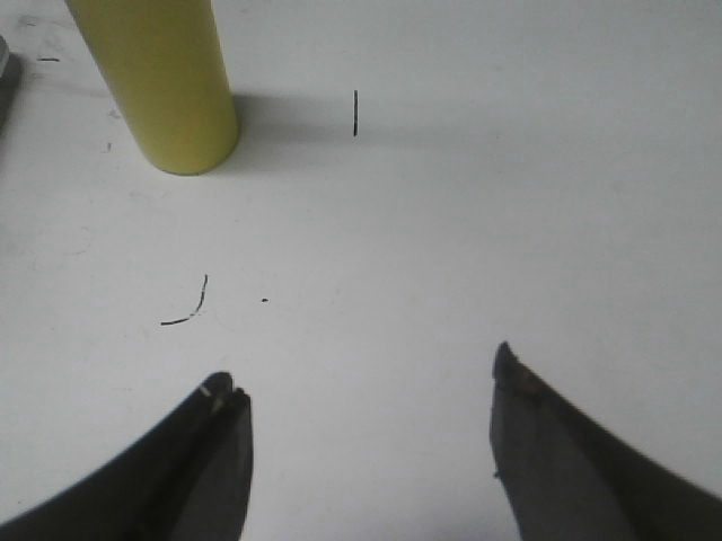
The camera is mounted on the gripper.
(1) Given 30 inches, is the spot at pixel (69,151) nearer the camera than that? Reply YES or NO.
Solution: YES
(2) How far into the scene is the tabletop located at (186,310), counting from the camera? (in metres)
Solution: 0.309 metres
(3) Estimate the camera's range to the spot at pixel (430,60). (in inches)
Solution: 15.7 inches
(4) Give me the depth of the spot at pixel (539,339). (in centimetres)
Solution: 31.2 centimetres
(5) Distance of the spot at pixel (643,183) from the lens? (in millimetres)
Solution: 362 millimetres
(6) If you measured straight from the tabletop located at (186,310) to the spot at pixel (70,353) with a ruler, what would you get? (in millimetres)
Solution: 62 millimetres
